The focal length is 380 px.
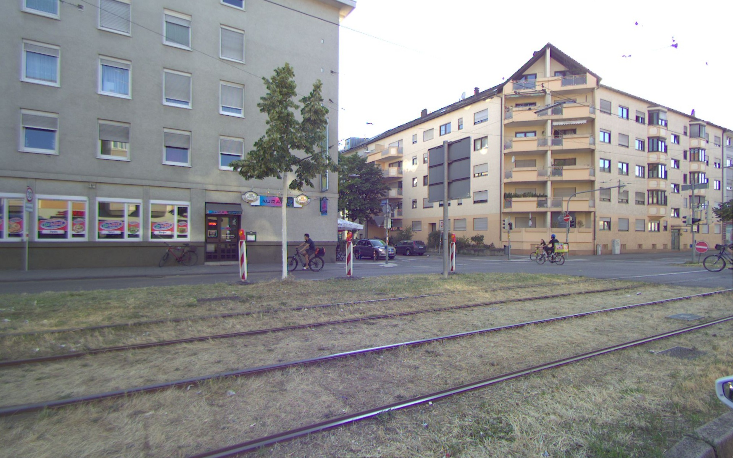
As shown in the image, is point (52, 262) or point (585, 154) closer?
point (52, 262)

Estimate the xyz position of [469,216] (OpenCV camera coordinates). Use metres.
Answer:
(10.99, -1.65, 41.23)

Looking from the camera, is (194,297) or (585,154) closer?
(194,297)

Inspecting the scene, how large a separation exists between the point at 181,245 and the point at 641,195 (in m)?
45.0

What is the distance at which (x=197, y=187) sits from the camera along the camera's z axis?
18.4 metres

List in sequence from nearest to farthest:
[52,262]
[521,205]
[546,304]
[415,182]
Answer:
1. [546,304]
2. [52,262]
3. [521,205]
4. [415,182]

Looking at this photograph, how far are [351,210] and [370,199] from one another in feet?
9.23

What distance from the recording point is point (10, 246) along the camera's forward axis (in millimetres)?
14941

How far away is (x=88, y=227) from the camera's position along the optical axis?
638 inches

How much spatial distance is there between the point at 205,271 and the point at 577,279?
13.9m

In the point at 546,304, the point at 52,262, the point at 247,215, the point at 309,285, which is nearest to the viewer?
the point at 546,304

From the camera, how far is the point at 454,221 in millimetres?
43325

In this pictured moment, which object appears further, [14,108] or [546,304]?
[14,108]

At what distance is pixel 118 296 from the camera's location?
763cm

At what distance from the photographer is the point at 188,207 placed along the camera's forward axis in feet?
59.9

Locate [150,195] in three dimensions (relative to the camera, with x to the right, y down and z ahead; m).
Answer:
(-10.15, -1.62, 17.40)

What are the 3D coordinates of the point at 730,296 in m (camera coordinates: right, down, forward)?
(8.86, 1.52, 9.21)

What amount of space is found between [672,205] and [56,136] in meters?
57.3

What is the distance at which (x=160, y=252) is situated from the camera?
57.7 ft

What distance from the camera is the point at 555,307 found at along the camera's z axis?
24.4ft

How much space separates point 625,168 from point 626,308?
129ft

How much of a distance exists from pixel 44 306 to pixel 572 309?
31.8 ft

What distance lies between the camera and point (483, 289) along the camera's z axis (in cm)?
976
